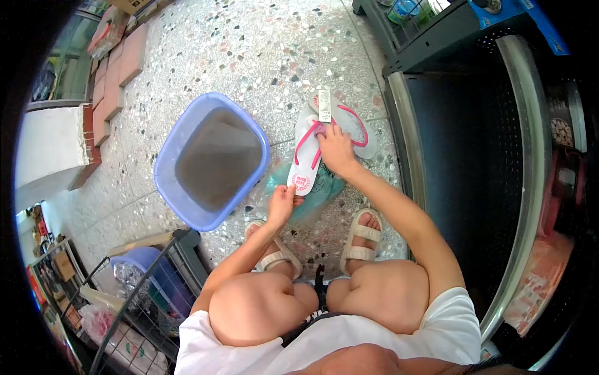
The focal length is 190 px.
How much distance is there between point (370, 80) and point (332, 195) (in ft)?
1.25

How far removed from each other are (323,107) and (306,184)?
8.55 inches

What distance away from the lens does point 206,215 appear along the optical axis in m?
0.53

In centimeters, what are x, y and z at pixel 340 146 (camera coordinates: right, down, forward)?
(7.4, -10.1, 43.6)

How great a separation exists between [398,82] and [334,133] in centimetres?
21.1

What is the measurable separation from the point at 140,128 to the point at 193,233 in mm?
496

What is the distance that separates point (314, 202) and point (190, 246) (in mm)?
439

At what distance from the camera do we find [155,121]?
1.714ft

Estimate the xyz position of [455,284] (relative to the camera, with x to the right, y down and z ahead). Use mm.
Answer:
(212, 136, 190)

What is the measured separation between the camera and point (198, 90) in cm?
50.7

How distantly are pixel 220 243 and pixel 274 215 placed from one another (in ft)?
1.13

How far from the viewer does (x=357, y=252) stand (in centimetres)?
53.9

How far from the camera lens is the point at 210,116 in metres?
0.58

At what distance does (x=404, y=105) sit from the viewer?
391 millimetres

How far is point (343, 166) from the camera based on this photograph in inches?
16.55

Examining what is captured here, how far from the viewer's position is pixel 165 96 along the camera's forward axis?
19.85 inches

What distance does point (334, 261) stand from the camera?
64.8cm

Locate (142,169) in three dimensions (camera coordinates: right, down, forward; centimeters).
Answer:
(-68.0, -8.4, 56.4)

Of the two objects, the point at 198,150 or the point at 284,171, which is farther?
the point at 198,150
